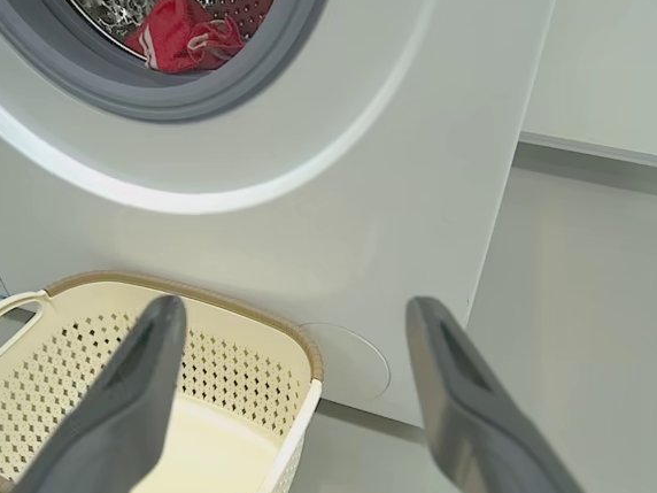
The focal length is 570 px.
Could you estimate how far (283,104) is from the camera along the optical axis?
15.92 inches

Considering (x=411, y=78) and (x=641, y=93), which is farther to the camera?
(x=641, y=93)

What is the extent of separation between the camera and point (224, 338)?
0.500 meters

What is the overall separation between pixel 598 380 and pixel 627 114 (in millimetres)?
448

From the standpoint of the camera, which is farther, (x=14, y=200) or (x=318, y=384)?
(x=14, y=200)

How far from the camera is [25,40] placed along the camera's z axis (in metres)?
0.444

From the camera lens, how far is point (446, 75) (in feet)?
1.141

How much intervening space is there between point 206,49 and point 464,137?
9.05 inches

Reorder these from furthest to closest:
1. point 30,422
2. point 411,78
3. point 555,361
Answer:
point 555,361, point 30,422, point 411,78

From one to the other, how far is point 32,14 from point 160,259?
0.223 meters

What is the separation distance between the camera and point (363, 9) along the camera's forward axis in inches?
14.11

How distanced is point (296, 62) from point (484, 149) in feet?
0.441

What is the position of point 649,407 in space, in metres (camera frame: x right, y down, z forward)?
(0.334, 0.169, 0.601)

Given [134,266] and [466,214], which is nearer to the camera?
[466,214]

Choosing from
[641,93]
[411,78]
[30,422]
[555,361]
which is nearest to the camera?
[411,78]

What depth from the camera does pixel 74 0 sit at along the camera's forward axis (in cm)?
50.4

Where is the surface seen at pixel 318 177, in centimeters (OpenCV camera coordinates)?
(-0.8, -4.8, 40.4)

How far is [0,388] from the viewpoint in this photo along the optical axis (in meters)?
0.438

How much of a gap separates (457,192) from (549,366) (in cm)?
35.1

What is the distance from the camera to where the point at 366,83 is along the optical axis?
378 millimetres

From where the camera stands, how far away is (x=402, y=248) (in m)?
0.419

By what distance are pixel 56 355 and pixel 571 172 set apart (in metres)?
0.899

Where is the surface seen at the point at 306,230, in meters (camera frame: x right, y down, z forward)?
(-0.018, -0.012, 0.432)
